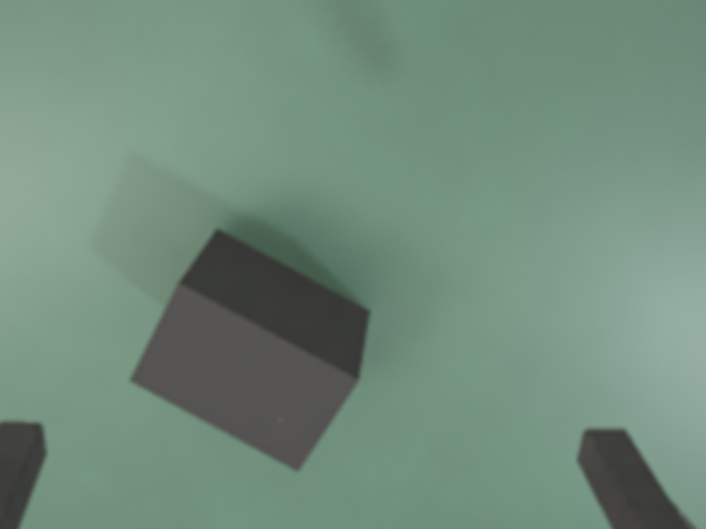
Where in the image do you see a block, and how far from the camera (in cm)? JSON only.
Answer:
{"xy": [254, 351], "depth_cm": 21.1}

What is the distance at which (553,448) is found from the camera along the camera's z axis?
0.862 ft

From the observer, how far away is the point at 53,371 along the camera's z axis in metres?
0.272

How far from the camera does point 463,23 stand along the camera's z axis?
0.679ft

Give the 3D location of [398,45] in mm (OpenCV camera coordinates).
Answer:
(13, -63, 211)

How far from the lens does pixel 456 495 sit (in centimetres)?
27.5

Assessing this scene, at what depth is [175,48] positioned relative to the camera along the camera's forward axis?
217 millimetres

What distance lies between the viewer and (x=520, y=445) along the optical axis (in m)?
0.264

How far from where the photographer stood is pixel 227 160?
0.757ft

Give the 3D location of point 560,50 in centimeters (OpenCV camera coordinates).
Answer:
(5.7, -5.9, 20.8)

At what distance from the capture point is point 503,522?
0.278 metres
